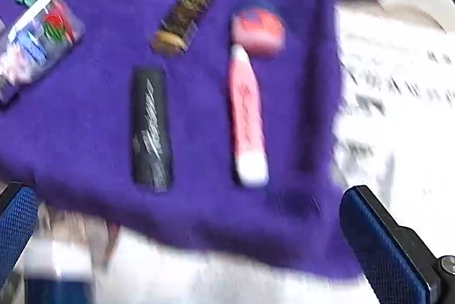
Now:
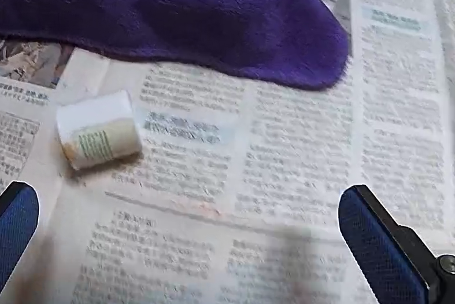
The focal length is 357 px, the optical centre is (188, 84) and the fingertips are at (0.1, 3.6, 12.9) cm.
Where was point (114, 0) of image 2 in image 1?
[167, 222]
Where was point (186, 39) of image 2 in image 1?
[235, 244]
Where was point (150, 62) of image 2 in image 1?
[199, 251]
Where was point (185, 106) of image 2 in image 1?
[232, 302]
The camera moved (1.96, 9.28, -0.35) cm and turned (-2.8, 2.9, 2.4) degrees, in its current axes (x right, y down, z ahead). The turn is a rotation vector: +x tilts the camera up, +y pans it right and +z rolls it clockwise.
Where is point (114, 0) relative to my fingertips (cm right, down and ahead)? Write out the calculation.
In image 1: (167, 222)
Lens distortion: small
Without the rotation = (167, 222) rotated by (2.8, -2.9, -2.4) degrees = (155, 204)
Shift in y = 204 - 0 = 204 px
Pixels from centre = 204 - 84 = 120 px
Depth = (focal length * move down - pixels from centre * move ahead) / shift = (357 * 9.28 - 120 * (-0.35)) / 204 = (3312.96 - (-42)) / 204 = 3354.96 / 204 = 16.4 cm
Right of the camera: about -3.5 cm
Down from the camera: about -4.0 cm
Offset = (right, down, depth) - fingertips = (-3.5, -4.0, 16.4) - (0.1, 3.6, 12.9) = (-3.6, -7.6, 3.5) cm
Between the fingers? no
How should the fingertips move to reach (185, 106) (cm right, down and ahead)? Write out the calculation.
In image 1: (232, 302)
Lens distortion: too large to triangulate
Estimated depth: about 16.7 cm
Right of the camera = (x - centre x) * depth / focal length = (185 - 188) * 16.7 / 357 = -0.1 cm
Down from the camera = (y - centre y) * depth / focal length = (106 - 84) * 16.7 / 357 = 1.0 cm
Offset = (right, down, depth) - fingertips = (-0.1, 1.0, 16.7) - (0.1, 3.6, 12.9) = (-0.2, -2.6, 3.8) cm
Between the fingers? no
